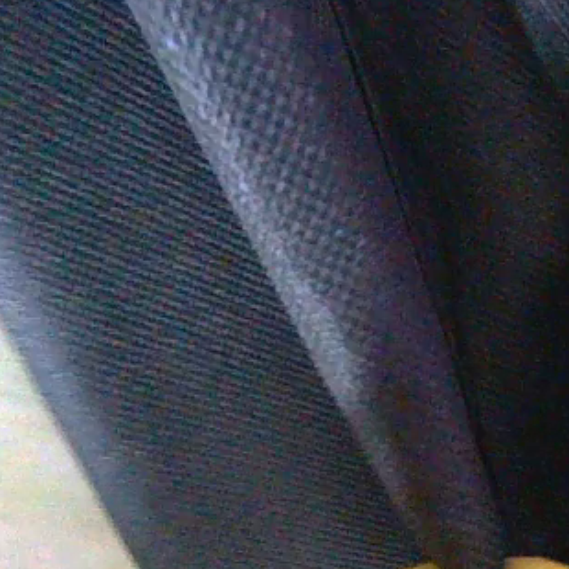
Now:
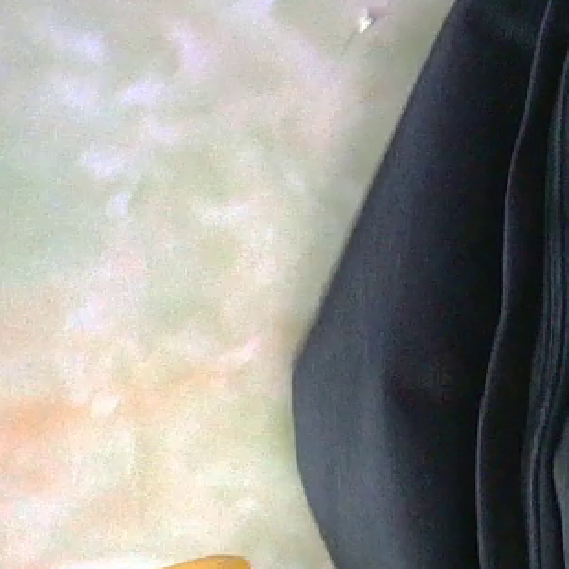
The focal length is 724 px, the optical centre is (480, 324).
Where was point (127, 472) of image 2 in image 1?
out of view
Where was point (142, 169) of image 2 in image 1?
out of view
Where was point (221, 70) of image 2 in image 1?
out of view
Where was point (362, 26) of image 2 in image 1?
out of view
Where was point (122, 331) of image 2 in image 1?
out of view
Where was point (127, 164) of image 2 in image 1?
out of view
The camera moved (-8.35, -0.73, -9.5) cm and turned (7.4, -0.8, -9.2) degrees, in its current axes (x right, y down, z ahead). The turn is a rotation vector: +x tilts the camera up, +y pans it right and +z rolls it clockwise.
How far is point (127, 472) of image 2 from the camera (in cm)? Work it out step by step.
Match in image 1: out of view, so can't triangulate
Estimated depth: about 15.3 cm
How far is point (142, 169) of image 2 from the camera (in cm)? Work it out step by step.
Match in image 1: out of view, so can't triangulate
Estimated depth: about 14.9 cm
